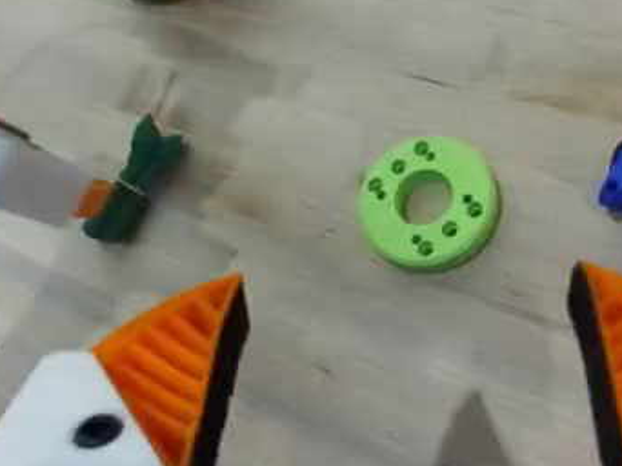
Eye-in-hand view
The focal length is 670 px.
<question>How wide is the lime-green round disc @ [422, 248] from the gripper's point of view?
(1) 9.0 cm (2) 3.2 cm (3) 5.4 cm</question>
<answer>(1)</answer>
